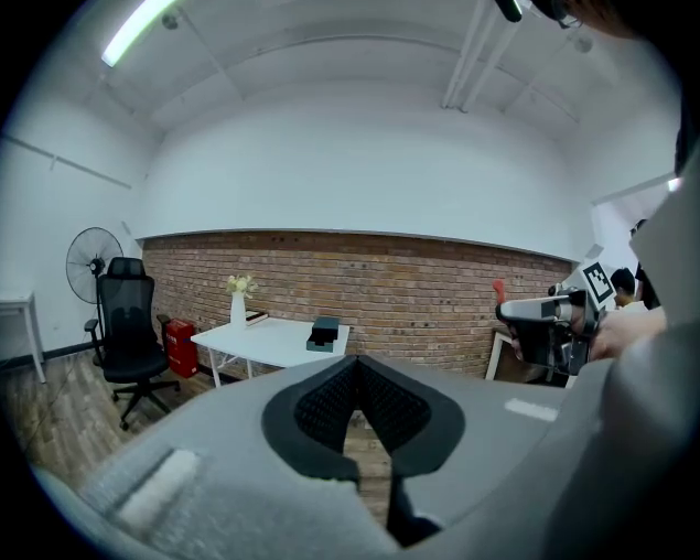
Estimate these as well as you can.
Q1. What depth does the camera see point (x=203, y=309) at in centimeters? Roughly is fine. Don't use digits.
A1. one hundred thirty centimetres

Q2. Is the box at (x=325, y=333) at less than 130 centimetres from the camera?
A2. yes

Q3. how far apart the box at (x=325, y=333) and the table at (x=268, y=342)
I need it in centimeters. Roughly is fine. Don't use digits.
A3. thirty-one centimetres

